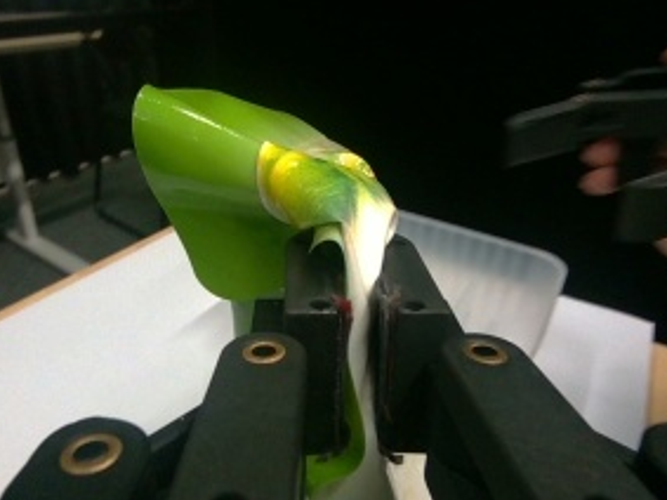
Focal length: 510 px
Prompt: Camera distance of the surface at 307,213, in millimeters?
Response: 95 mm.

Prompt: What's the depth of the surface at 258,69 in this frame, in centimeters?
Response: Estimated at 122.8 cm.

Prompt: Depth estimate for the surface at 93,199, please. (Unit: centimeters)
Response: Close to 207.6 cm.

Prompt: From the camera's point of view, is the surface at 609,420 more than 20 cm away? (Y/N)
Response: Y

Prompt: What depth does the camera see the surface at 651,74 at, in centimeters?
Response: That's 26.6 cm.

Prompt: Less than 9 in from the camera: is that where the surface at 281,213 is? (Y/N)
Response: Y

